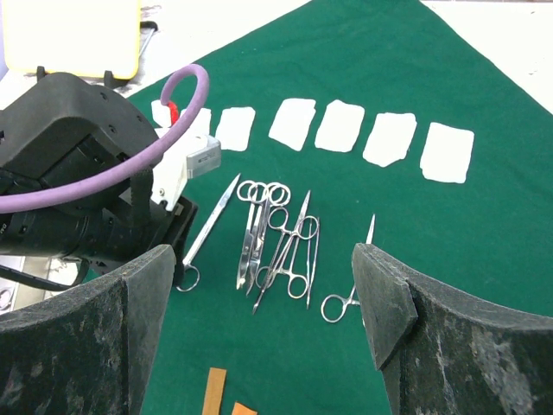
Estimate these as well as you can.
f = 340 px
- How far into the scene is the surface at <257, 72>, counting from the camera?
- 503 mm
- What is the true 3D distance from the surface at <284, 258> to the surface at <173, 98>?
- 313 mm
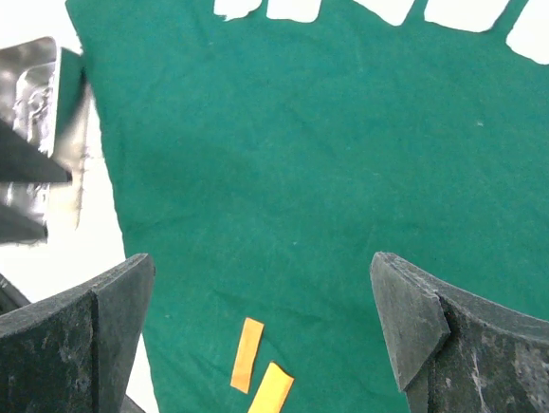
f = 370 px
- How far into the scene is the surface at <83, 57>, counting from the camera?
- 445 mm
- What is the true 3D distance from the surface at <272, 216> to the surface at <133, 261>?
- 203 mm
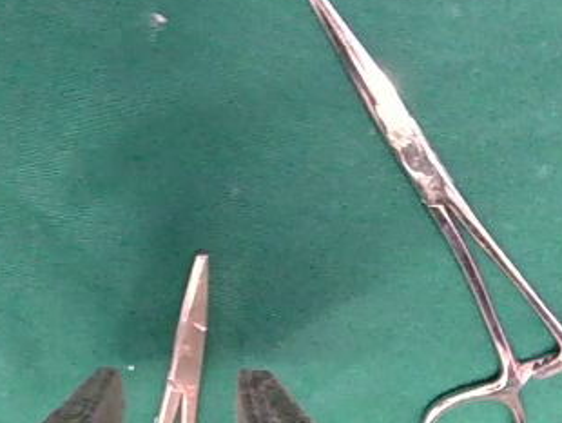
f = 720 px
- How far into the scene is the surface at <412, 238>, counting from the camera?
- 141 mm
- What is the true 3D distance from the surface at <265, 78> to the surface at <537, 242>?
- 64 mm
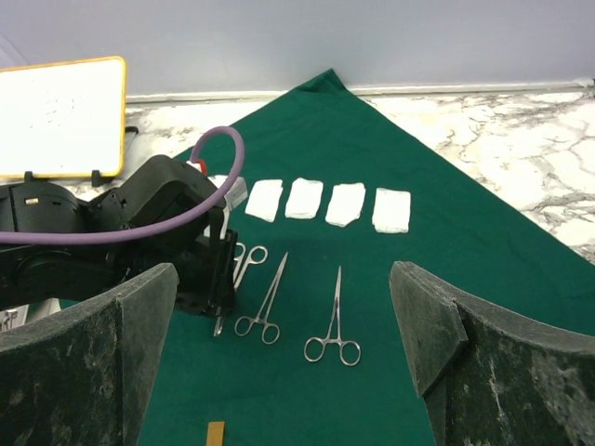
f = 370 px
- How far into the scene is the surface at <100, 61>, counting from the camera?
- 647 mm
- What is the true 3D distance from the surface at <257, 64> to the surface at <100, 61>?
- 280 mm
